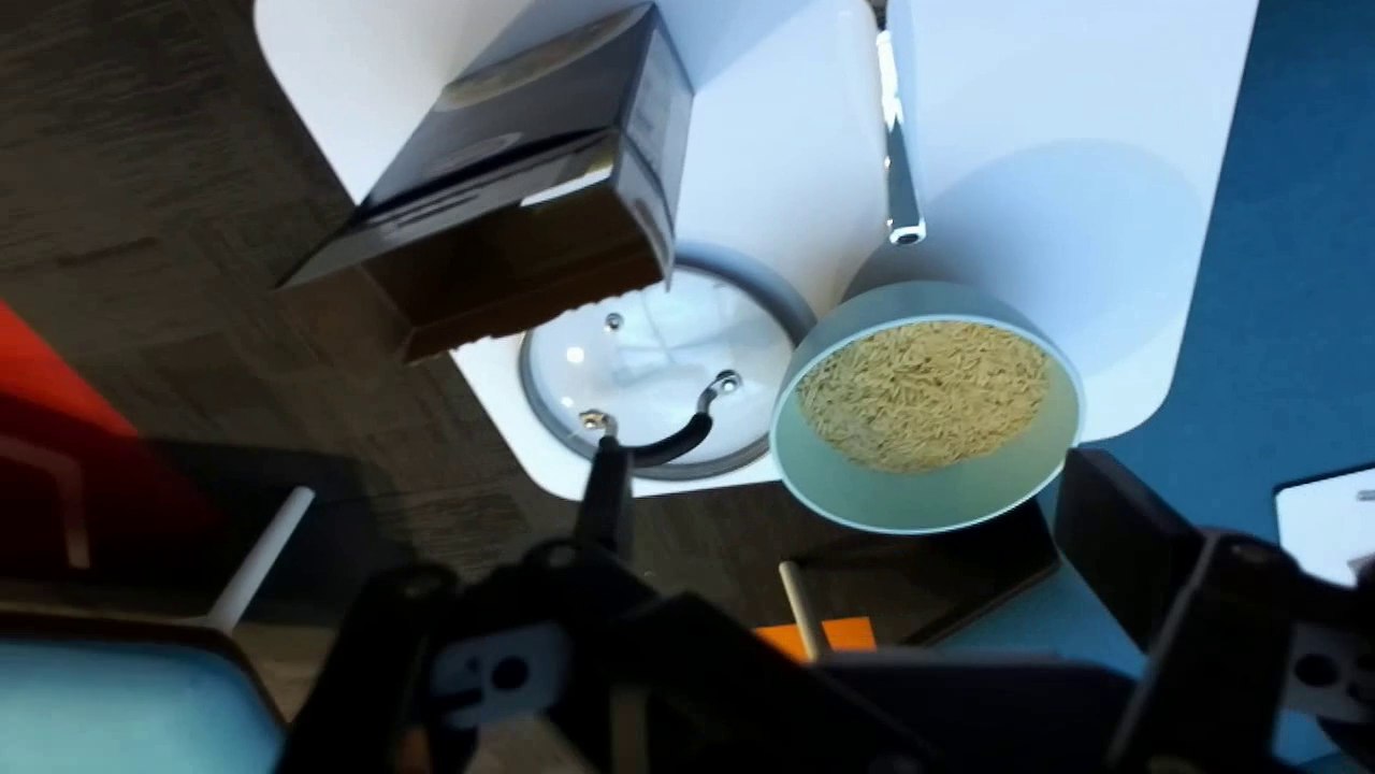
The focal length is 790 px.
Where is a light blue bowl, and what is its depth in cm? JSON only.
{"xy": [938, 501], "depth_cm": 44.0}
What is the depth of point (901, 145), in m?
0.365
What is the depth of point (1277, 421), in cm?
70.1
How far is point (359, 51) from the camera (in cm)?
34.6
